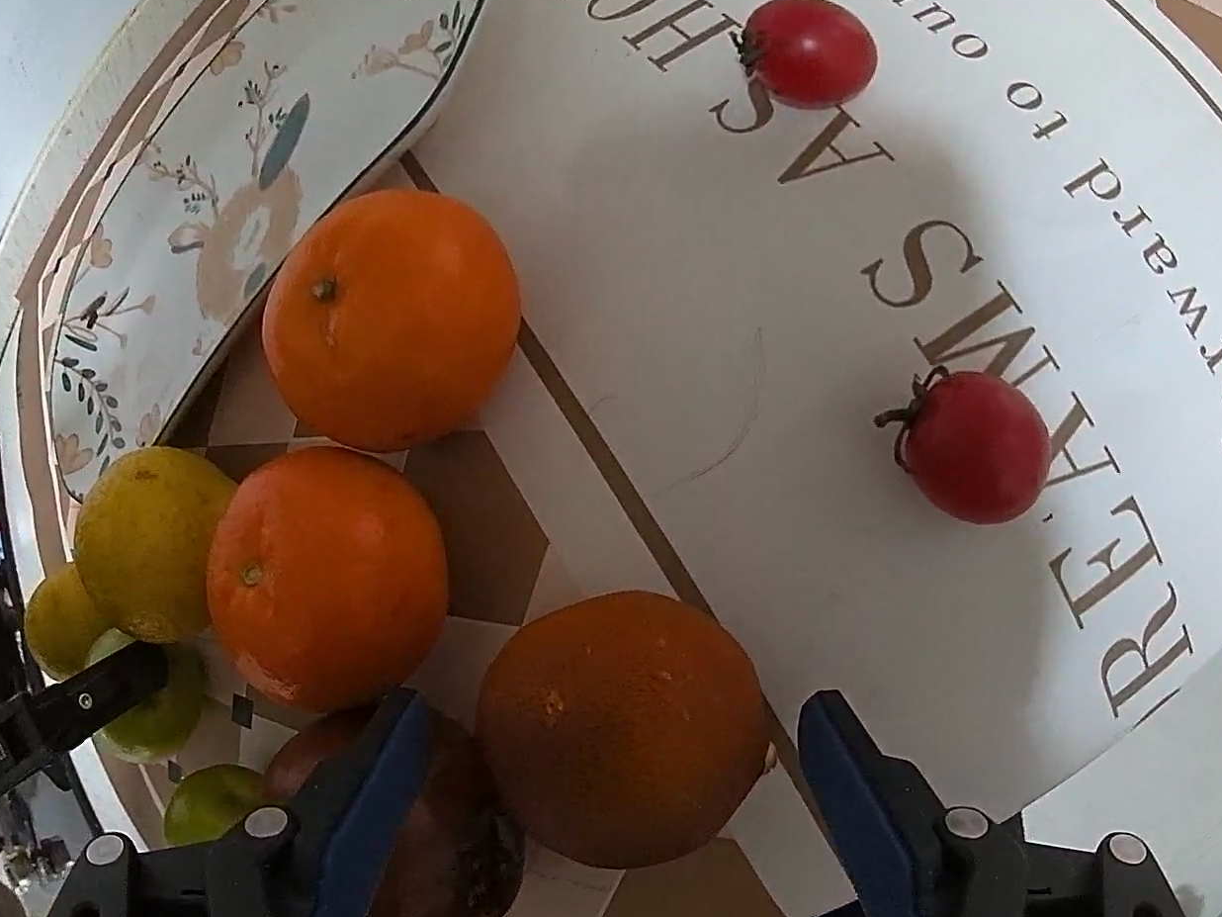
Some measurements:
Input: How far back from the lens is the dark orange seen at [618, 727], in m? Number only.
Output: 0.090
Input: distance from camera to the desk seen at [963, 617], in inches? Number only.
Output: 4.7
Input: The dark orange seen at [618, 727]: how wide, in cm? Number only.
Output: 4.8
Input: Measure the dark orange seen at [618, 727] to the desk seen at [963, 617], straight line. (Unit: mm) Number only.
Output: 82
